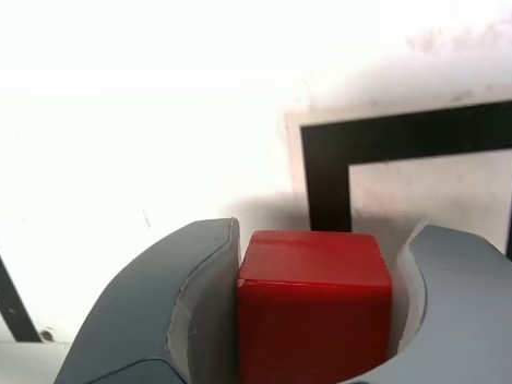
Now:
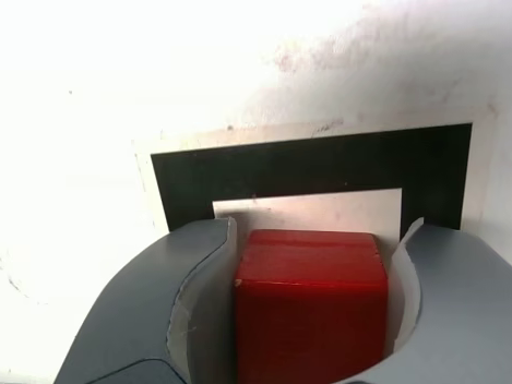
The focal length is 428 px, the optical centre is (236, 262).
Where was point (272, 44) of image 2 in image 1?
[419, 29]
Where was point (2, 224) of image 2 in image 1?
[154, 190]
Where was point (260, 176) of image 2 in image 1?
[394, 142]
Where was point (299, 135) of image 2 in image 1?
[433, 106]
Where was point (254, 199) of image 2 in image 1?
[387, 162]
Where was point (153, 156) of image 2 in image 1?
[302, 127]
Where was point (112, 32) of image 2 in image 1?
[283, 22]
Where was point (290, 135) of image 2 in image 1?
[426, 106]
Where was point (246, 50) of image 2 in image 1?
[396, 35]
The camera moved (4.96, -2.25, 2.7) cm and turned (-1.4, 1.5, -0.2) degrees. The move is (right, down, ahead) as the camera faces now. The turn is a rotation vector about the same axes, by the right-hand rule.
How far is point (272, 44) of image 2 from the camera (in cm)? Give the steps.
Same point in image 1: (419, 29)
Lens distortion: small
With the camera's turn undone = (419, 29) rotated by (1.4, -1.5, 0.2) degrees = (409, 19)
Parallax in x = 409 - 272 = 137 px
Pixels from centre = 409 - 236 = 173 px
Depth = (focal length * move right - pixels from centre * move ahead) / parallax = (428 * 4.96 - 173 * 2.7) / 137 = (2122.88 - 467.1) / 137 = 1655.78 / 137 = 12.1 cm
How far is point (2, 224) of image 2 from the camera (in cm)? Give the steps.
Same point in image 1: (154, 190)
Lens distortion: small
With the camera's turn undone = (154, 190) rotated by (1.4, -1.5, 0.2) degrees = (142, 178)
Parallax in x = 142 - 2 = 140 px
Pixels from centre = 142 - 236 = -94 px
Depth = (focal length * move right - pixels from centre * move ahead) / parallax = (428 * 4.96 - (-94) * 2.7) / 140 = (2122.88 - (-253.8)) / 140 = 2376.68 / 140 = 17.0 cm
